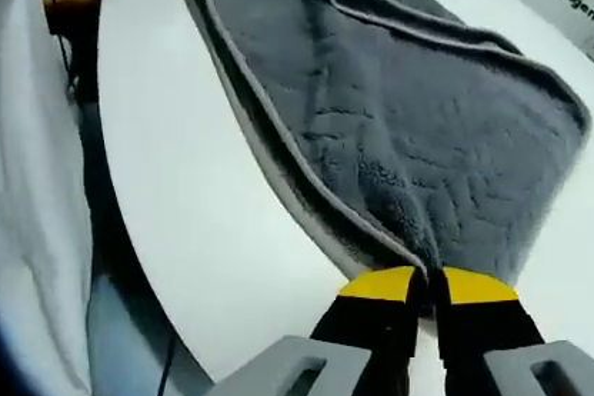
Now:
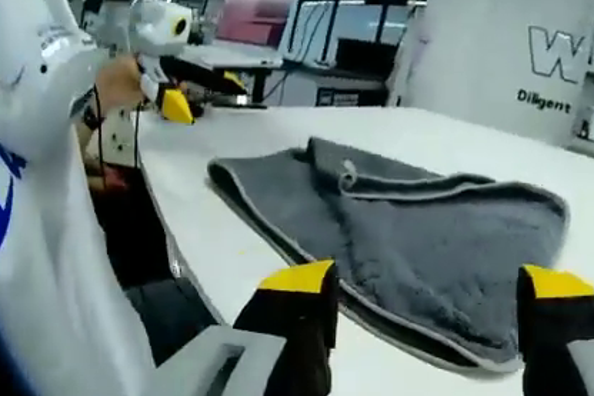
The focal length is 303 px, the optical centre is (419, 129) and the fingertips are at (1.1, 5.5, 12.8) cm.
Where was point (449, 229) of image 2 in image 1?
[454, 93]
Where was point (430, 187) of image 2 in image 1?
[446, 32]
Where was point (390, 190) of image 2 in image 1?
[394, 18]
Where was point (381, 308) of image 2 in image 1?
[327, 187]
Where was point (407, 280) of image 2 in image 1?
[378, 154]
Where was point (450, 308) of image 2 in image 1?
[423, 218]
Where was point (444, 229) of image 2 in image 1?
[448, 91]
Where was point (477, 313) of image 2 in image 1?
[455, 239]
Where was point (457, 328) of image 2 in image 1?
[422, 254]
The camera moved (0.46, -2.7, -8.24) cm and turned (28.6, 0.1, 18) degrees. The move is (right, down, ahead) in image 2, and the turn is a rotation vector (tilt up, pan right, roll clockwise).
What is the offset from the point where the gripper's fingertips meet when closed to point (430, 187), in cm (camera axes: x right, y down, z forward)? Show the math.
In image 1: (446, 32)
Lens distortion: small
Corrected for the turn = (446, 32) rotated by (-28.6, -0.1, -18) degrees = (438, 181)
Parallax in x = 438 - 430 = 8 px, too small to triangulate
Depth ≈ 38.3 cm
Right of the camera = (x - centre x) * depth / focal length = (430 - 419) * 38.3 / 303 = 1.4 cm
Down from the camera = (y - centre y) * depth / focal length = (187 - 129) * 38.3 / 303 = 7.3 cm
From the fingertips = (right, down, depth) - fingertips = (1.4, 7.3, 38.3) - (1.1, 5.5, 12.8) = (0.3, 1.8, 25.5) cm
If I closed now, would that point be between the fingertips? no
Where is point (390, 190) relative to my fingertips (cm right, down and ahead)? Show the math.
In image 1: (394, 18)
Lens distortion: small
Corrected for the turn = (394, 18) rotated by (-28.6, -0.1, -18) degrees = (386, 184)
Parallax in y = 184 - 190 = -6 px, too small to triangulate
Depth ≈ 35.2 cm
Right of the camera ≈ -3.5 cm
Down from the camera ≈ 7.2 cm
From the fingertips = (right, down, depth) - fingertips = (-3.5, 7.2, 35.2) - (1.1, 5.5, 12.8) = (-4.6, 1.7, 22.4) cm
If I closed now, would that point be between the fingertips? no
